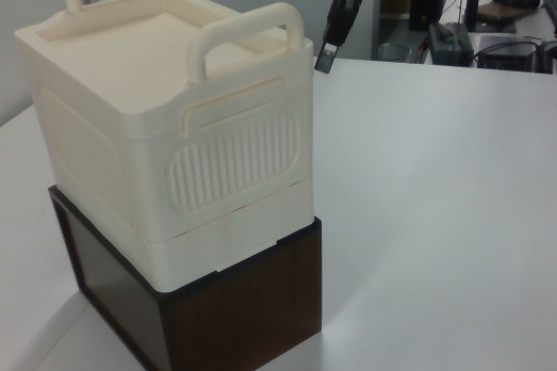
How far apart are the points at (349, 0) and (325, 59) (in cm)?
9.0
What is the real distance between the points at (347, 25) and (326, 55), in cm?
5.8
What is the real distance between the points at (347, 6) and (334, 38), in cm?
5.4
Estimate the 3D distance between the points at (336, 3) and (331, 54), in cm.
6.5
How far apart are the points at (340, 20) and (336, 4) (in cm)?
3.6
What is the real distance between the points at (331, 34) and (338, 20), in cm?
2.6
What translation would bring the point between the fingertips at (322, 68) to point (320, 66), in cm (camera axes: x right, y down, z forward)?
-0.4, -0.1, -0.8
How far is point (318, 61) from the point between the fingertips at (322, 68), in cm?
1.4
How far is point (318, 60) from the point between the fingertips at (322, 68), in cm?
1.5
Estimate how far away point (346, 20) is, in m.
0.821
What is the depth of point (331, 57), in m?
0.872
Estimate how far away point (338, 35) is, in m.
0.845
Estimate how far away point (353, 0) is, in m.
0.810
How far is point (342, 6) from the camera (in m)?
0.805
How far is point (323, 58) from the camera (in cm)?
87.3
